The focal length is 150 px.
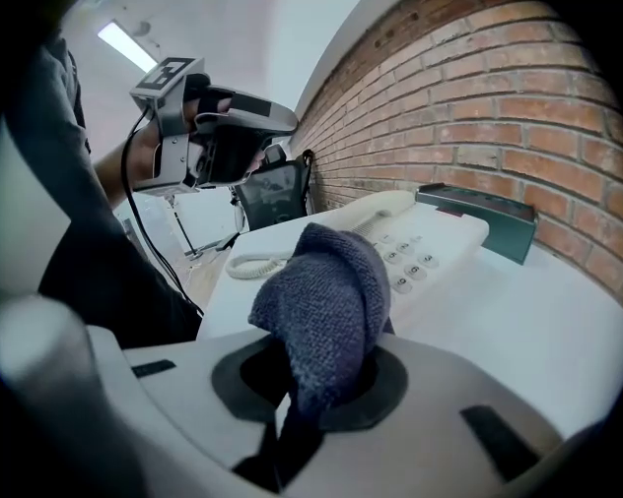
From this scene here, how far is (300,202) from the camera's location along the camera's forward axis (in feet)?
3.65

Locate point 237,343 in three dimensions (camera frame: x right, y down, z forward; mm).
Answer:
(-38, 49, 64)

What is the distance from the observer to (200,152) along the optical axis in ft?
0.37

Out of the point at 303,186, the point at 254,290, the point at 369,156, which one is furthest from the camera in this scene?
the point at 303,186

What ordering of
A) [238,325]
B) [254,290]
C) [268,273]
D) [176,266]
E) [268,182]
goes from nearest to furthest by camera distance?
[238,325] < [254,290] < [268,273] < [268,182] < [176,266]

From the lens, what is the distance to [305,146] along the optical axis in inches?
57.41

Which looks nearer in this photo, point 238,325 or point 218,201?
point 238,325

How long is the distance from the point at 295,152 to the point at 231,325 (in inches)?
93.55

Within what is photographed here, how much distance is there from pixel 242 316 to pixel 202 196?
316.5cm

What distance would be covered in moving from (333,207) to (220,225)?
2.49 meters

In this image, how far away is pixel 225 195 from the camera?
2496mm

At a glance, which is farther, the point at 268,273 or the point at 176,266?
the point at 176,266

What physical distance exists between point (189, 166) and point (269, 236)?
0.943 feet

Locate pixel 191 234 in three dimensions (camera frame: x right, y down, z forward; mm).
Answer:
(-2480, -292, 2597)

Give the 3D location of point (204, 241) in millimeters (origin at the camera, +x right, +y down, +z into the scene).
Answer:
(-2240, -152, 2732)

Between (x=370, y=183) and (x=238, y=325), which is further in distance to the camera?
(x=370, y=183)

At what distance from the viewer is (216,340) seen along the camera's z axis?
2.51 inches

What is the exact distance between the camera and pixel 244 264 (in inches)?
11.01

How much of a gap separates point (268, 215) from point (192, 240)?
2672 mm

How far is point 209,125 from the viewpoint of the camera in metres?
0.11

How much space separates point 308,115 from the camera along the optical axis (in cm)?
107.7

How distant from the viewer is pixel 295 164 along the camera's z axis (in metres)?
1.03

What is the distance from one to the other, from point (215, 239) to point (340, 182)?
112.40 inches
